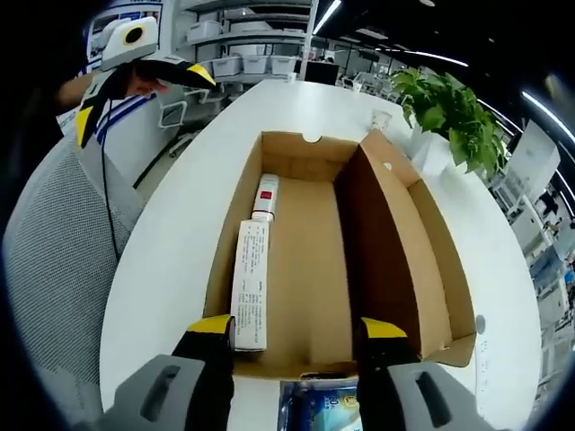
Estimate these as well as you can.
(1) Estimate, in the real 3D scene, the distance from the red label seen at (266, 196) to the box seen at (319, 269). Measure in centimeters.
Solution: 11.8 cm
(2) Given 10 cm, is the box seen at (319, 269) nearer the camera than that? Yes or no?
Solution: no
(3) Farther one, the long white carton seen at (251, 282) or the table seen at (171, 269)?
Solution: the table
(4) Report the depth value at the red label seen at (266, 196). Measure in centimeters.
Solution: 24.9 cm
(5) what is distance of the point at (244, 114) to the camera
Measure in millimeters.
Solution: 518 mm
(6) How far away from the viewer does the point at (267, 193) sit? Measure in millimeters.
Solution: 252 mm
